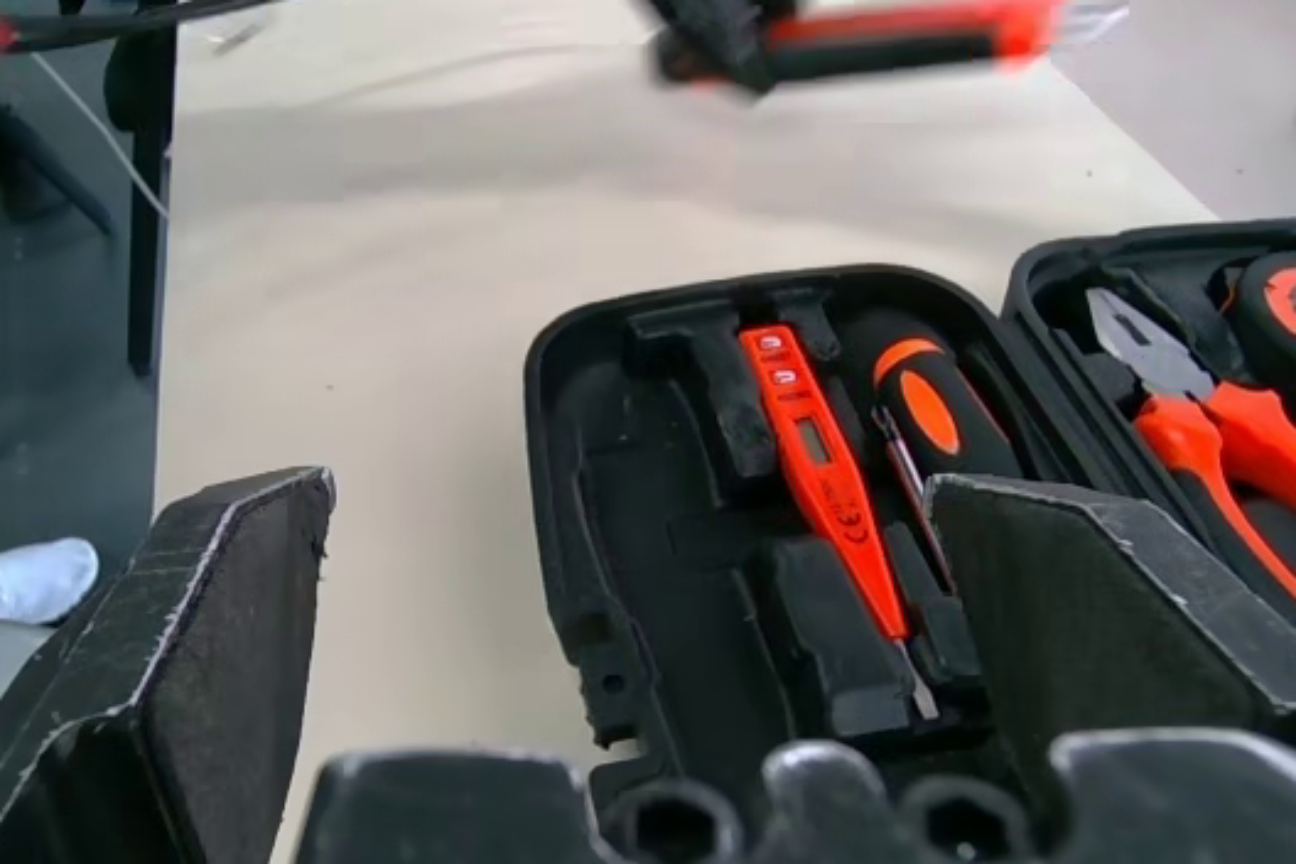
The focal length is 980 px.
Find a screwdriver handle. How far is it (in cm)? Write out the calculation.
Pixel: (953, 433)
Edge pixels: (895, 424), (968, 383)
Apparent size = √((968 − 895)² + (424 − 383)²) = 84 px
Actual size ≈ 2.4 cm
Depth = focal length × actual size / apparent size = 980 × 2.4 / 84 = 28.0 cm
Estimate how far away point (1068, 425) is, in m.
0.257
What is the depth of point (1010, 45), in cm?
30.0
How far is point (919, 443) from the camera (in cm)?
25.9
